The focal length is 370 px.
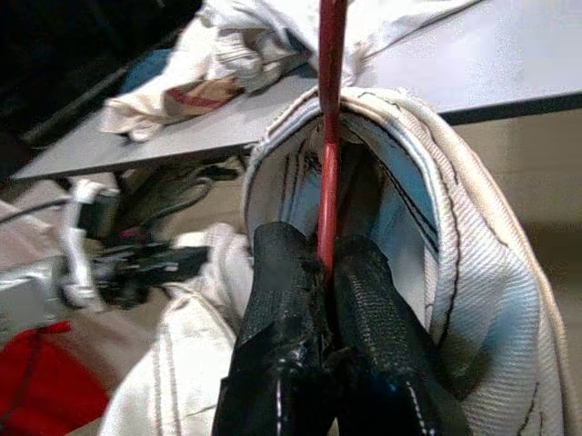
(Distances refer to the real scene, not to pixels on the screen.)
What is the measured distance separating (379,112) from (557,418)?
0.245ft

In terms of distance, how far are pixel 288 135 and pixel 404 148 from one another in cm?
3.8

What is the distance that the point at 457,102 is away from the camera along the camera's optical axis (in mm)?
337

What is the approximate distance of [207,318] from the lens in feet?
0.83

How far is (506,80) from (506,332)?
12.93 inches

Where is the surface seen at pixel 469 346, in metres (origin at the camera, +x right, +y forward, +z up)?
(0.035, 0.072, -0.027)

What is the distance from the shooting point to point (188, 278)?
0.994 ft

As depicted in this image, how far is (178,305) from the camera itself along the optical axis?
267mm

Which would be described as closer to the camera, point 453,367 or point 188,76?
point 453,367

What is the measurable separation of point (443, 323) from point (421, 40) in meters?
0.47

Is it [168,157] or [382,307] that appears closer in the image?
[382,307]

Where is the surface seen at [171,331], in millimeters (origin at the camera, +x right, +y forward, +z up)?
(-84, 246, -81)

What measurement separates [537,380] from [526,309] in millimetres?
14

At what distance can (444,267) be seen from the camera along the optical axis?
0.07 metres

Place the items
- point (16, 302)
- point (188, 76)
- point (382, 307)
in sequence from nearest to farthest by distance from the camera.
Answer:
point (382, 307), point (16, 302), point (188, 76)

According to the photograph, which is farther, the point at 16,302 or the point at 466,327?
the point at 16,302

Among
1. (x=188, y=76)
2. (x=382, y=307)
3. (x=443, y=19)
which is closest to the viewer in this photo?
(x=382, y=307)

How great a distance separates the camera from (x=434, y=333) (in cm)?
7.3

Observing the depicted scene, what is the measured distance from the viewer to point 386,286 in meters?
0.07

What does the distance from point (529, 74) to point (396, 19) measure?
0.613ft

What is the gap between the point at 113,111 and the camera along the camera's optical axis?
62.3 centimetres

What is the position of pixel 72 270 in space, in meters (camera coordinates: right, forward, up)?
(-0.195, 0.316, -0.050)

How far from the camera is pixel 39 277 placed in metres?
0.31
